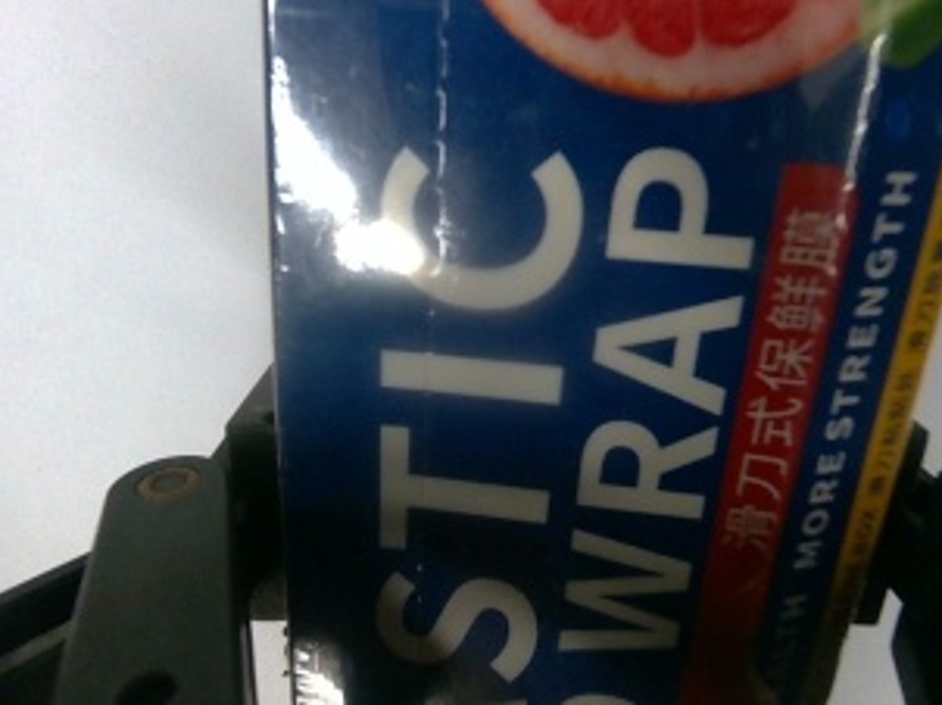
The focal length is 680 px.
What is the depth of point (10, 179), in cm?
10.5
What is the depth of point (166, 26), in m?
0.10
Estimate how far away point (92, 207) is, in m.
0.11
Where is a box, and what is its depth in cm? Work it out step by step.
Location: (559, 316)
Edges: (276, 330), (931, 330)
Apparent span = 931 - 276 = 655 px
Actual span ≈ 5.7 cm
Depth = focal length × actual span / apparent span = 680 × 5.7 / 655 = 5.9 cm
